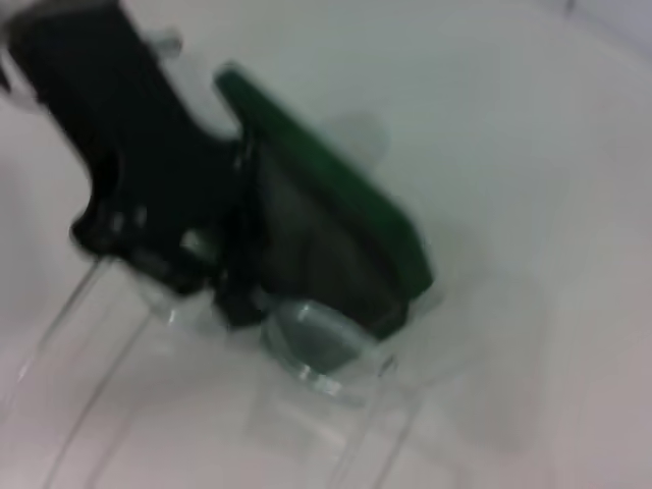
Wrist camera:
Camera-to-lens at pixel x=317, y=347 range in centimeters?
about 30.5 cm
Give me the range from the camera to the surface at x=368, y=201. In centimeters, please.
about 27.6 cm
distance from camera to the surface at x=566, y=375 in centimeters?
about 30.7 cm
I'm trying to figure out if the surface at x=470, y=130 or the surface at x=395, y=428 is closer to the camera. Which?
the surface at x=395, y=428
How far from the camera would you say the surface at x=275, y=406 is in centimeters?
about 29.9 cm
